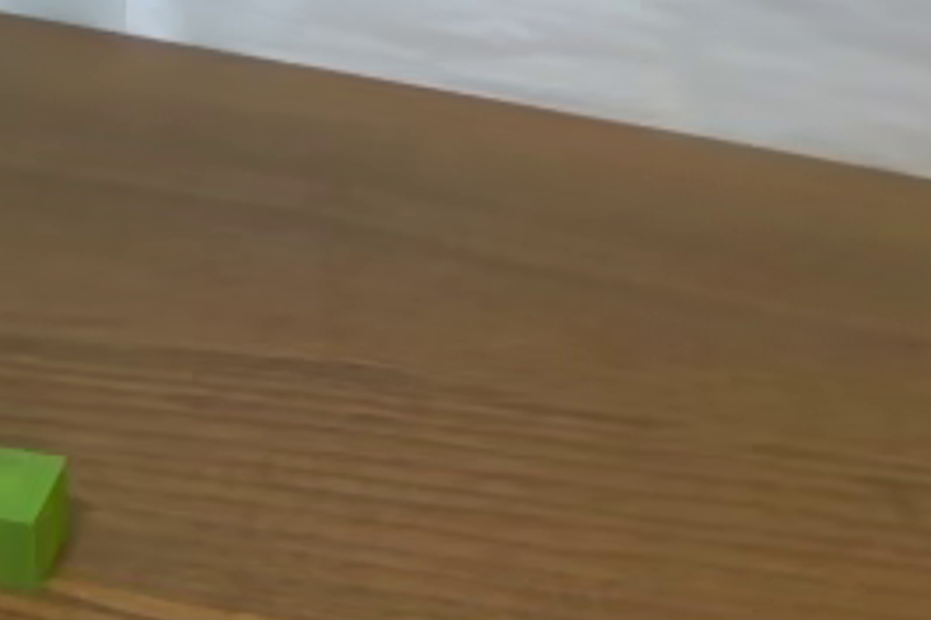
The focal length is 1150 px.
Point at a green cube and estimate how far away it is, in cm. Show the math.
Location: (1, 516)
Edge pixels: (5, 450), (5, 586)
Size in the image = 586 - 450 = 136 px
Physical size ≈ 3.7 cm
Distance from the camera = focal length × physical size / size in the image = 1150 × 3.7 / 136 = 31.3 cm
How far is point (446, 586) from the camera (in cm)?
33.3
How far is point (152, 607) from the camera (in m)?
0.312
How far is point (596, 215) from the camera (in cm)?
54.3
